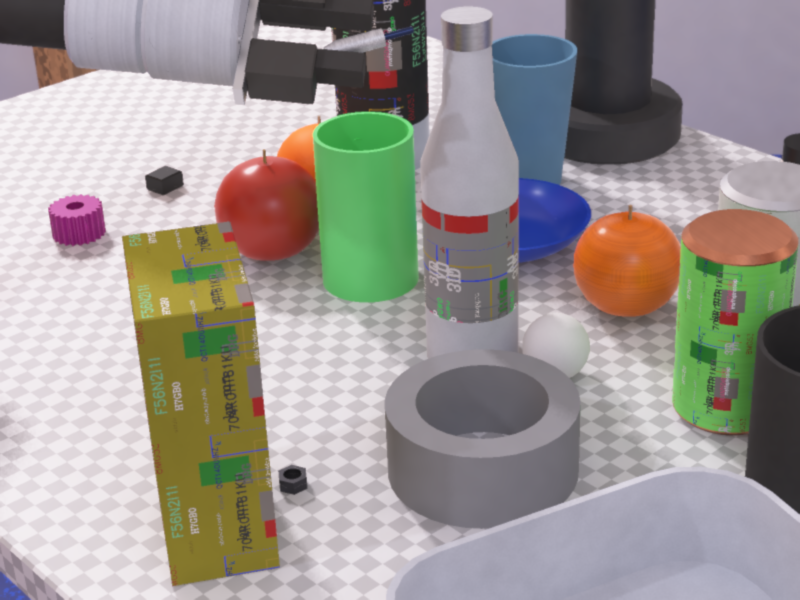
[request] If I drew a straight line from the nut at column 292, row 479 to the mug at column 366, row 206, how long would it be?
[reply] ~23.0 cm
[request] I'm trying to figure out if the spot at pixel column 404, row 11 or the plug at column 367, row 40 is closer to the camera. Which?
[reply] The plug at column 367, row 40
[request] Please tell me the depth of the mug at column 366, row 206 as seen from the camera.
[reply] ~105.0 cm
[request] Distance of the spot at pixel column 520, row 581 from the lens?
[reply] ~78.5 cm
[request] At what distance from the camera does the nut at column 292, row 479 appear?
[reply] ~89.5 cm
